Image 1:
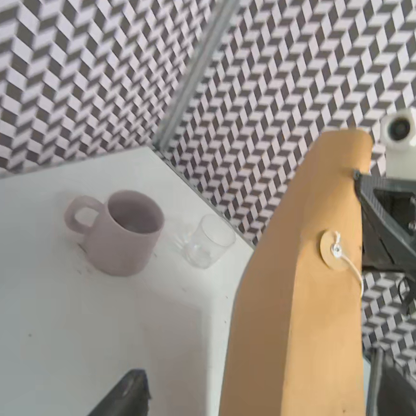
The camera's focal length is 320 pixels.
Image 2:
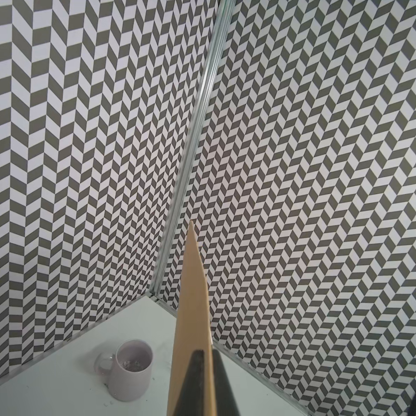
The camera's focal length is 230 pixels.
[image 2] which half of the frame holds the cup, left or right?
left
